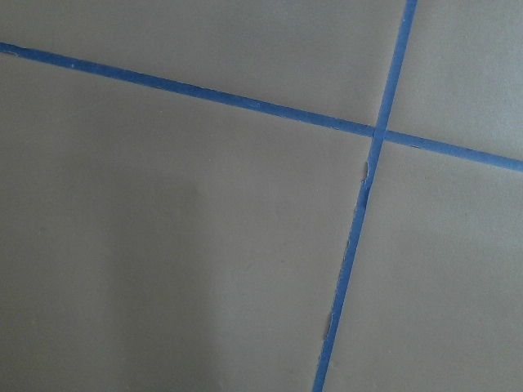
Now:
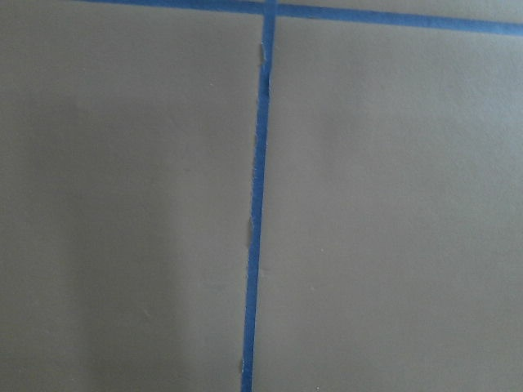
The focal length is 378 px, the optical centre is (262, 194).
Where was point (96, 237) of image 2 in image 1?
[189, 308]
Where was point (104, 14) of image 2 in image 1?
[236, 117]
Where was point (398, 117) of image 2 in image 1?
[476, 242]
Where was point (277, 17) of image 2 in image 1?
[384, 141]
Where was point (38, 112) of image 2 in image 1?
[162, 191]
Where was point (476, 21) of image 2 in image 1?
out of view
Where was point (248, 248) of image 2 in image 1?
[323, 339]
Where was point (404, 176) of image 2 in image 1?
[473, 295]
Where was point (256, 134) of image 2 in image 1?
[348, 238]
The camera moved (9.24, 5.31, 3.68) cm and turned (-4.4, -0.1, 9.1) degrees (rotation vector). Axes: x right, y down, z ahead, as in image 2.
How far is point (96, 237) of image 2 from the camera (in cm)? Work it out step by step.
Same point in image 1: (189, 308)
Lens distortion: small
With the camera's turn undone = (189, 308) rotated by (4.4, 0.1, -9.1) degrees = (207, 287)
Parallax in x = 207 − 96 = 111 px
Pixels from centre = 207 − 262 = -55 px
Depth = (focal length × move right − pixels from centre × move ahead) / parallax = (378 × 9.24 − (-55) × 3.68) / 111 = (3492.72 − (-202.4)) / 111 = 3695.12 / 111 = 33.3 cm
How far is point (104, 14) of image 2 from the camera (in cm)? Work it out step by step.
Same point in image 1: (236, 117)
Lens distortion: small
With the camera's turn undone = (236, 117) rotated by (4.4, 0.1, -9.1) degrees = (222, 92)
Parallax in x = 222 − 104 = 118 px
Pixels from centre = 222 − 262 = -40 px
Depth = (focal length × move right − pixels from centre × move ahead) / parallax = (378 × 9.24 − (-40) × 3.68) / 118 = (3492.72 − (-147.2)) / 118 = 3639.92 / 118 = 30.8 cm
